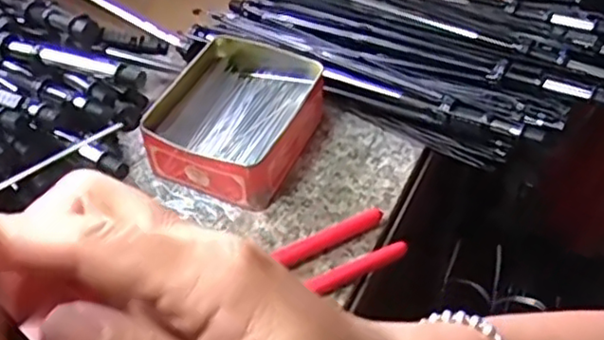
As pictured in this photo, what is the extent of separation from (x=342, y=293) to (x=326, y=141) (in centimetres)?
13.6

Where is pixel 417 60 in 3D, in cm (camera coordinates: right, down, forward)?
(9.4, -8.9, 52.9)

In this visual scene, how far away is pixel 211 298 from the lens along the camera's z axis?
166 mm

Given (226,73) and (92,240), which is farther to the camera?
(226,73)

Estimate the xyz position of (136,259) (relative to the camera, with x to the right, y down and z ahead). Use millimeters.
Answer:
(-41, 22, 163)

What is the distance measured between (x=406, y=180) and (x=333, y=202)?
5.9 centimetres

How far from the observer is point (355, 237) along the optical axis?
45.0 cm

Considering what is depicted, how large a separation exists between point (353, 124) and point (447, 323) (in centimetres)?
28.1

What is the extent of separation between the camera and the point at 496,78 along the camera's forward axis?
49.3 centimetres

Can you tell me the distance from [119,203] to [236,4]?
50.5cm

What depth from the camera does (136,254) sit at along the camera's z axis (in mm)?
163

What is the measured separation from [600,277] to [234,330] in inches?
48.41

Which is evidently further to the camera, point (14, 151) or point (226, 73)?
point (226, 73)

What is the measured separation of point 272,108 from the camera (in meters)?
0.52

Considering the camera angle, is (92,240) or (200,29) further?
(200,29)

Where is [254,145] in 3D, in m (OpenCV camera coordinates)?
(-0.035, -0.018, 0.478)

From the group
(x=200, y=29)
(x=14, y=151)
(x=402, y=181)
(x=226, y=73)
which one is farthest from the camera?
(x=200, y=29)

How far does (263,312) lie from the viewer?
0.552 feet

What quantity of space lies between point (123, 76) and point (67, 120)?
48 mm

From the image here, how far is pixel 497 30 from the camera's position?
0.53 m

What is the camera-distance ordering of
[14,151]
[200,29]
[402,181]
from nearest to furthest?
[14,151] → [402,181] → [200,29]

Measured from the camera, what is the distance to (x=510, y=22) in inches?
20.85

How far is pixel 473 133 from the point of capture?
18.20 inches
